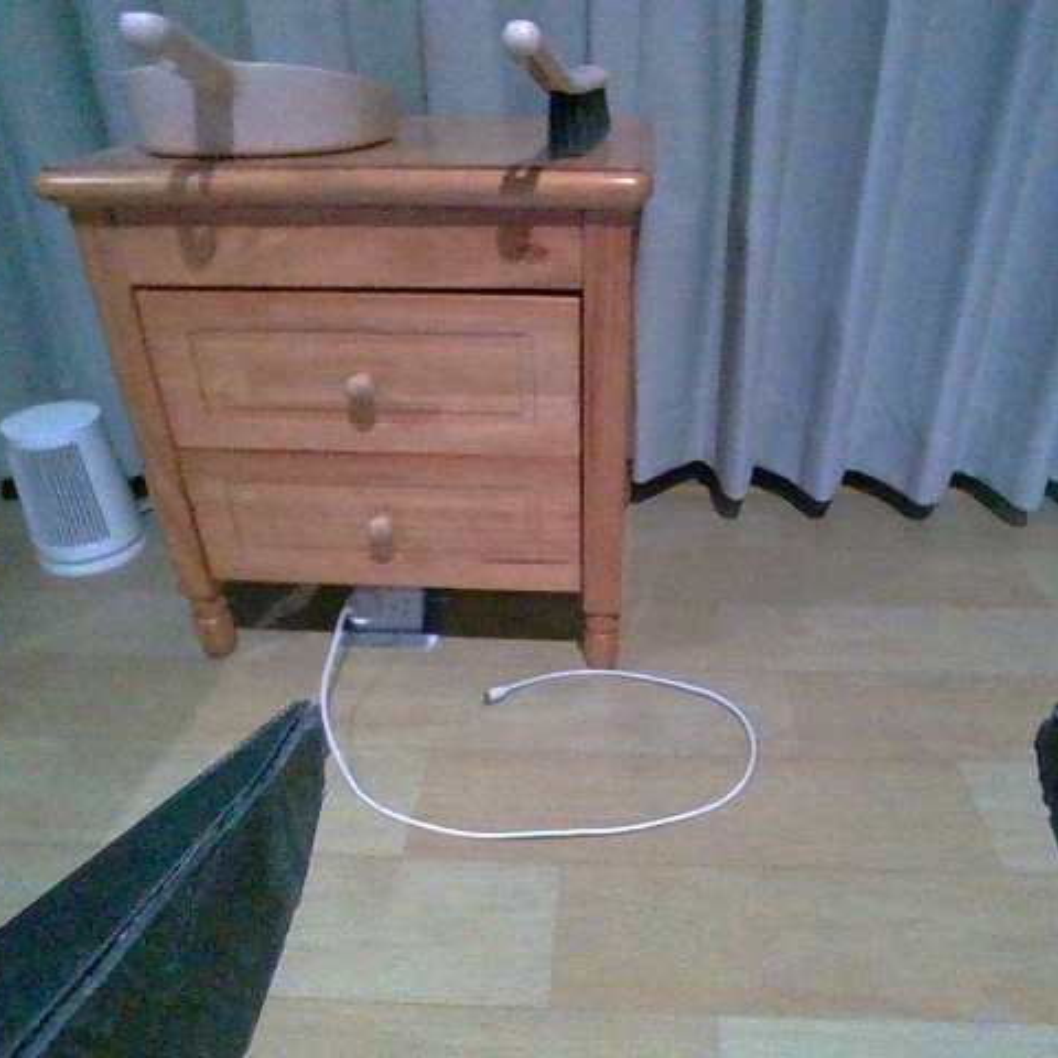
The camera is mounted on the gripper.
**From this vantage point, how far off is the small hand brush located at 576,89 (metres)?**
~0.785 m

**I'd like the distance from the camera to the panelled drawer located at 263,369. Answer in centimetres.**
~77.8 cm

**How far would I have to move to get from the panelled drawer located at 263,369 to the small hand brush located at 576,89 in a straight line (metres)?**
~0.376 m

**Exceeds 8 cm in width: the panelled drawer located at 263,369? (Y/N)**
Y

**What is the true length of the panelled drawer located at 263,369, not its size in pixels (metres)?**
~0.383 m

